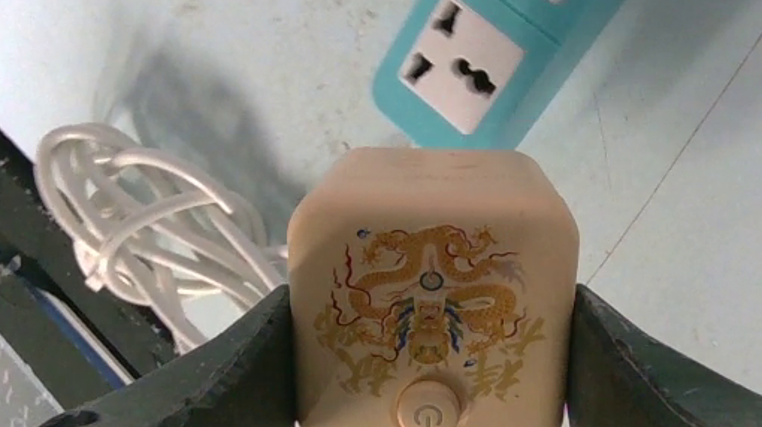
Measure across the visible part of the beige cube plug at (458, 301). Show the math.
Physical size ~ 5.4 cm
Edges: (291, 297), (572, 305)
Apparent size = sqrt((572 - 291)**2 + (305 - 297)**2) = 281 px
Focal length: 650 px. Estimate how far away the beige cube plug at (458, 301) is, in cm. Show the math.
Depth = focal length * physical size / apparent size = 650 * 5.4 / 281 = 12.5 cm
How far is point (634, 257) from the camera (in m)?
0.225
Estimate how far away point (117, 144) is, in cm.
29.9
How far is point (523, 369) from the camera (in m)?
0.126
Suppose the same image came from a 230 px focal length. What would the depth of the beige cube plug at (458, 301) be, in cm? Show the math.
Depth = focal length * physical size / apparent size = 230 * 5.4 / 281 = 4.4 cm
